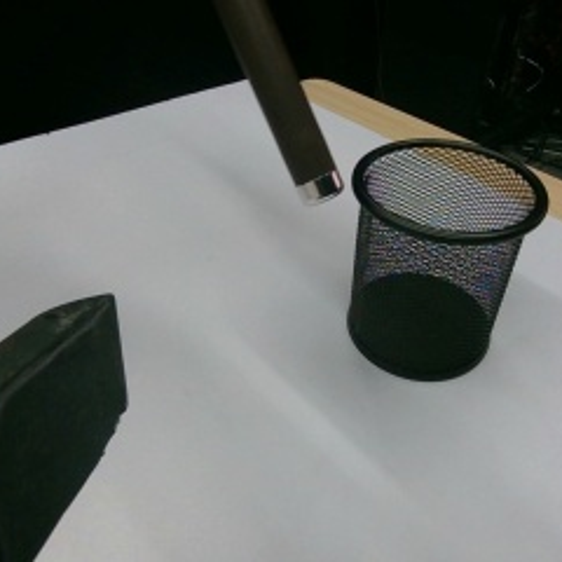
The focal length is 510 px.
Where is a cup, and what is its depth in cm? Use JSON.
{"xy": [443, 263], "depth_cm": 21.9}
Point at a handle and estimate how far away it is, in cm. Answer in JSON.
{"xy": [282, 99], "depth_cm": 19.5}
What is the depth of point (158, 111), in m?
0.516
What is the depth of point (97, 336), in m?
0.078
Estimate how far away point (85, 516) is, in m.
0.213
